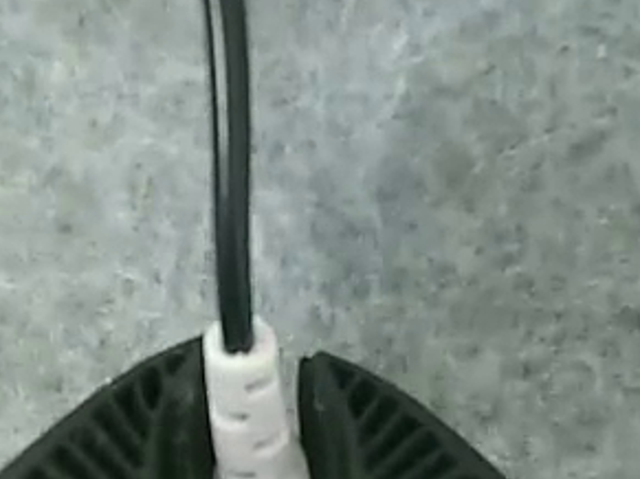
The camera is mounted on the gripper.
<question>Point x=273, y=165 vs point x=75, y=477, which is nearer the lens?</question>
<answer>point x=75, y=477</answer>
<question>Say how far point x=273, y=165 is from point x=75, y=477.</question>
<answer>roughly 72 millimetres</answer>
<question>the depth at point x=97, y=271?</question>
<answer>roughly 162 millimetres</answer>
